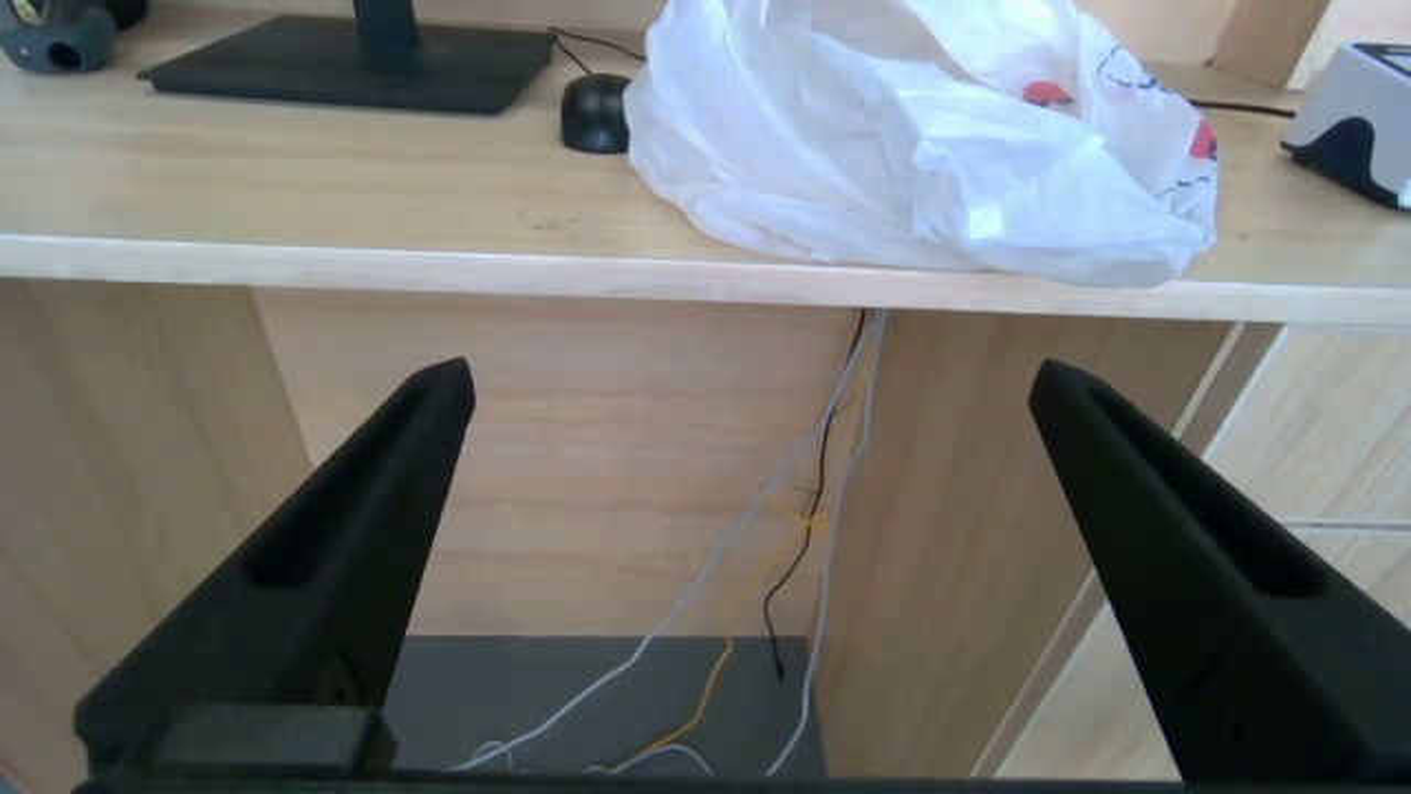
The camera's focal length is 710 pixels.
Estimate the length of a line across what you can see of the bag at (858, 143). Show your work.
Real size ~ 30.5 cm
Edges: (631, 143), (1215, 143)
Apparent size = 1215 - 631 = 584 px
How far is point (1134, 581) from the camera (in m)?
0.099
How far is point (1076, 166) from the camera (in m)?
0.219
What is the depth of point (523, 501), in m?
1.014
